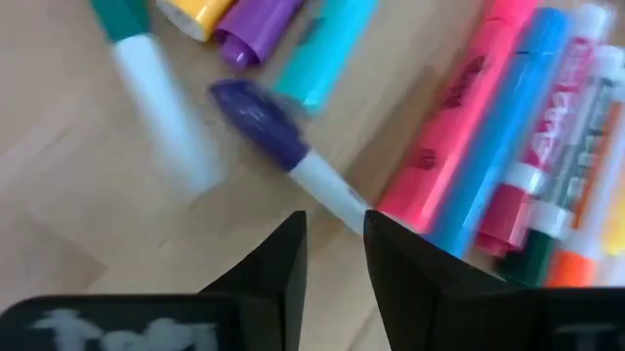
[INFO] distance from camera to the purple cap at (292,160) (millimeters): 103
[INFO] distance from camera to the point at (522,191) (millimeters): 127
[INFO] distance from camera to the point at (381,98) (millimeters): 127
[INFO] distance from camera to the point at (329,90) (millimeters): 110
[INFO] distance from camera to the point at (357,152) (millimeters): 124
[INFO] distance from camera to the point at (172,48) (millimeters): 105
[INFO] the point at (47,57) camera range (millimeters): 95
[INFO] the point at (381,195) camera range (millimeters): 126
